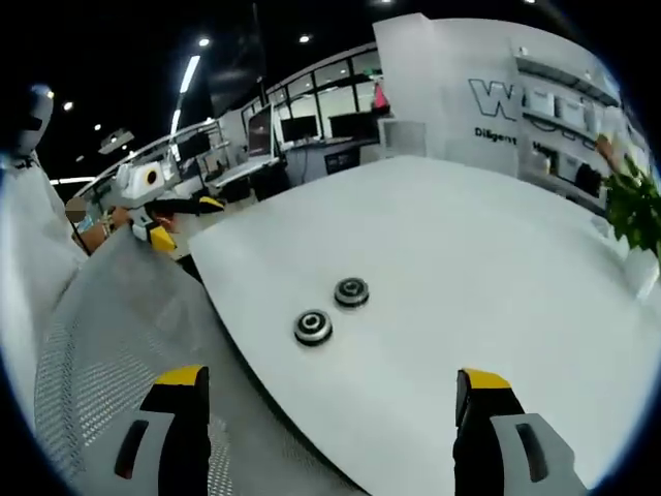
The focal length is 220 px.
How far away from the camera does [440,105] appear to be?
1.708m

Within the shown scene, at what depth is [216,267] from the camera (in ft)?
1.296

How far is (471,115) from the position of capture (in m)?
1.611

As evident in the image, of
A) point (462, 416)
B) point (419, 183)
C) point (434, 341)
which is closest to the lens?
point (462, 416)

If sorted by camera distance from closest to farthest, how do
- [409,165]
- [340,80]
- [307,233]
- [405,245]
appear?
[405,245] → [307,233] → [409,165] → [340,80]

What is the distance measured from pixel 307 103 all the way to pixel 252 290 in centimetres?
455.0

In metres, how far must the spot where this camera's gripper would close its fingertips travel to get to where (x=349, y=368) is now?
0.089

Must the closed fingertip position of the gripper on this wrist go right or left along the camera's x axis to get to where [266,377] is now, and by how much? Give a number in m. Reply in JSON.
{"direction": "left", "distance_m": 0.074}

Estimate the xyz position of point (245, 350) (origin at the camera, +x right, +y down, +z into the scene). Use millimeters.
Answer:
(-105, 105, 233)

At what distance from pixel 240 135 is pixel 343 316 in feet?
17.276

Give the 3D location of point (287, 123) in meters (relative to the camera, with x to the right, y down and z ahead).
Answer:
(-0.577, -1.783, 2.319)

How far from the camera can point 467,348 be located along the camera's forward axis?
191mm

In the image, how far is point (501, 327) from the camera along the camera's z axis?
19.8 cm

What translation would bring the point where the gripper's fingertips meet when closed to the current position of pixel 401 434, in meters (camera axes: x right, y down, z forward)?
(0.054, 0.084, 0.012)

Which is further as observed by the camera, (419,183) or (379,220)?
(419,183)

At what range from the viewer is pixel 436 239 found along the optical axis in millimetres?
367

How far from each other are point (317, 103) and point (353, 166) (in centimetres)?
224.6

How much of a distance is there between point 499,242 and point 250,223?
1.927 ft

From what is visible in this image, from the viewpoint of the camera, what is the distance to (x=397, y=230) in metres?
0.408

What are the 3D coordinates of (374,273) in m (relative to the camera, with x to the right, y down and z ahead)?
(0.061, 0.014, 0.316)

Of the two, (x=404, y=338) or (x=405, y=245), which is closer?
(x=404, y=338)

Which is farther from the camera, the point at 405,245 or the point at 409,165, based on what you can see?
the point at 409,165

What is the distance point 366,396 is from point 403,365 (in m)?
0.049

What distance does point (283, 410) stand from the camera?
174mm

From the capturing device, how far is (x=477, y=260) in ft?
0.991

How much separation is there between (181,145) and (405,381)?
12.847ft

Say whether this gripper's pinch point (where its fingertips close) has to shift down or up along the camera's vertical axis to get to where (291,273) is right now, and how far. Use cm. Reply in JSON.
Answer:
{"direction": "up", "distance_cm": 4.6}
